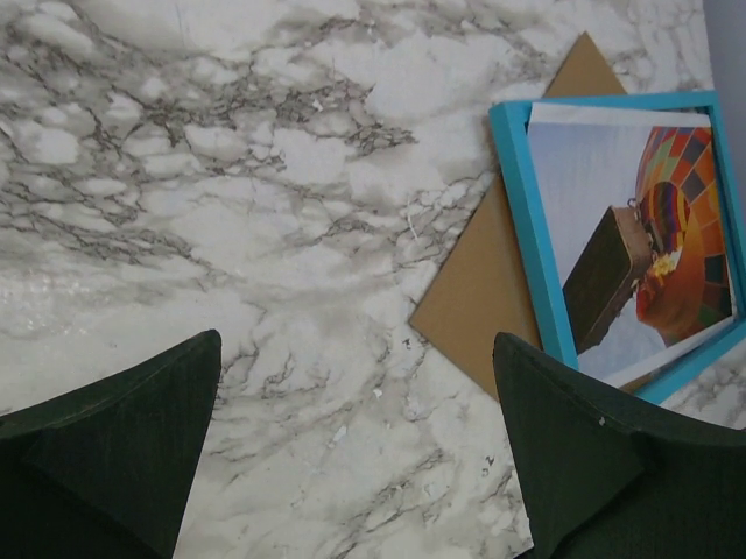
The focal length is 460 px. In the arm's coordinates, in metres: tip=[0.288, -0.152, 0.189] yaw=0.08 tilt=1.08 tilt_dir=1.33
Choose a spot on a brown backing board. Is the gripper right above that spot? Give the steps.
Brown backing board: pixel (478, 297)
Going straight down, the gripper lands at: (229, 341)
Offset right in the picture ≈ 0.212 m
Offset up in the picture ≈ 0.038 m
Picture right, in the arm's axes = (cos(yaw), sin(yaw)) = (cos(0.08), sin(0.08)) = (0.997, 0.080)
Picture up, in the arm's axes = (-sin(yaw), cos(yaw)) = (-0.080, 0.997)
Move = offset right * picture right + offset up * picture up = 0.212 * (0.997, 0.080) + 0.038 * (-0.080, 0.997) = (0.208, 0.055) m
Target = tip + move = (0.288, -0.152) + (0.208, 0.055) = (0.496, -0.097) m
Length of the move = sqrt(0.208^2 + 0.055^2) = 0.215 m
Lined up (within 0.02 m)? 0.215 >= 0.02, so no
